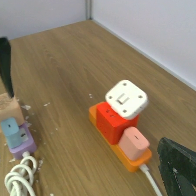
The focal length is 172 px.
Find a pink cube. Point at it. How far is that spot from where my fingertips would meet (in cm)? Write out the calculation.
Where the fingertips would meet: at (77, 150), depth ≈ 9.6 cm
Pink cube: at (134, 142), depth ≈ 28.4 cm
Forward = object depth - fingertip depth = 28.4 - 9.6 = 18.8 cm
Right of the fingertips ≈ 9.5 cm
Down from the fingertips ≈ 5.2 cm
Total distance = sqrt(forward^2 + right^2 + down^2) = sqrt(18.8^2 + 9.5^2 + 5.2^2) = 21.7 cm
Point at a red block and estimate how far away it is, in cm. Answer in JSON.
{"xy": [113, 119], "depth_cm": 29.9}
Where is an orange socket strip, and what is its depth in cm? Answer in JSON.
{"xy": [128, 160], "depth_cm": 30.9}
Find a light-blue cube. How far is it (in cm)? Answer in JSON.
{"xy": [10, 131], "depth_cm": 31.5}
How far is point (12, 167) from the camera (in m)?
0.31
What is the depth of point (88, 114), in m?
0.41
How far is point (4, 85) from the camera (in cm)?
26.5
